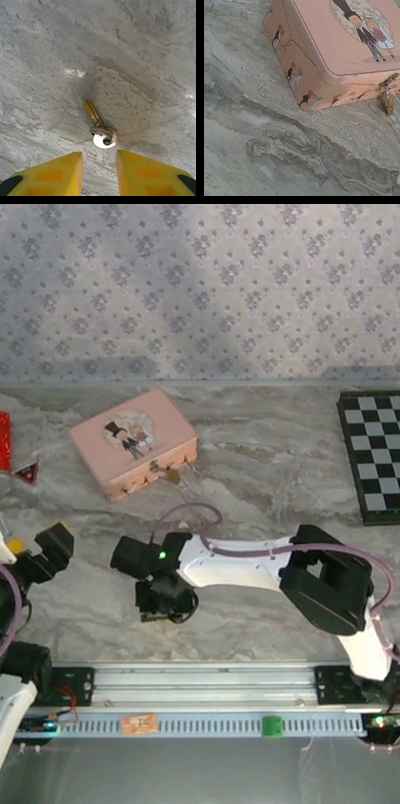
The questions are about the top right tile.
Which is further into the scene, the tiny brass padlock @ 388,101 or the pink picture tin @ 346,42?
Answer:
I'd go with the tiny brass padlock.
Report the point-to-point distance between the pink picture tin @ 346,42 and the point at 320,131.
Answer:
I'd say 12.5 cm.
What's the depth of the point at 320,131 in this frame?
Answer:
Somewhere near 37.8 cm.
Can you tell how far the point at 209,185 is from the camera?
Answer:
It's 28.7 cm away.
When you look at this photo, can you tell me which of the two, the point at 346,126 or the point at 323,64, is positioned farther away from the camera that took it?
Answer:
The point at 346,126 sits farther back.
Give me the range from the camera to the point at 291,91.
Answer:
Approximately 39.3 cm.
The point at 358,44 — depth?
Answer:
I'd estimate 37.4 cm.
Could you estimate how far the point at 240,61 is from the camera?
Answer:
It's about 38.3 cm away.
